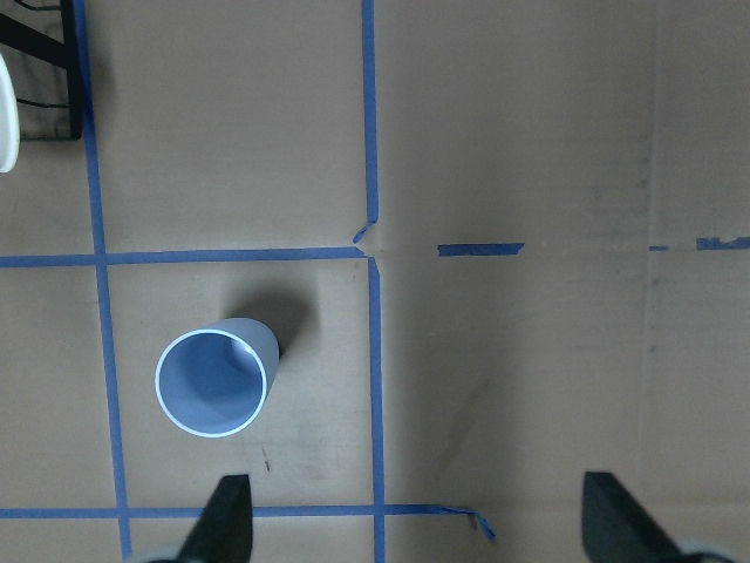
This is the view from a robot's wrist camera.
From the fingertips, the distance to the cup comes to 346 millimeters.
